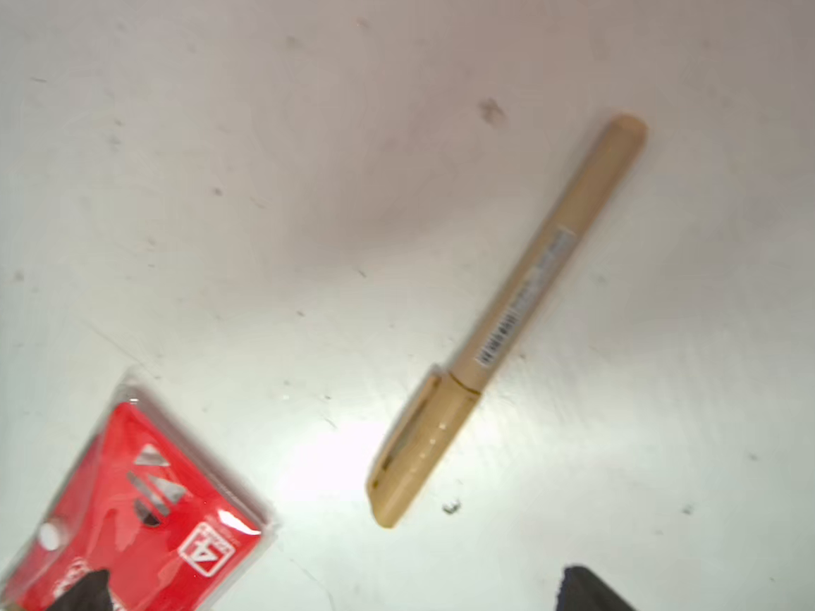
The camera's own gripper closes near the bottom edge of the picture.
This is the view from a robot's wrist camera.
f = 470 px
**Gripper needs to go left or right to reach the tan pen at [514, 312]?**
right

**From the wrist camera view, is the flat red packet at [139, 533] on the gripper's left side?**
yep

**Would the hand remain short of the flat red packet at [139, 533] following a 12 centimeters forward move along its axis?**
nope

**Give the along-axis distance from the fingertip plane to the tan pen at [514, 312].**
0.07 meters

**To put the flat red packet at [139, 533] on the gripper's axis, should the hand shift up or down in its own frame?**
down

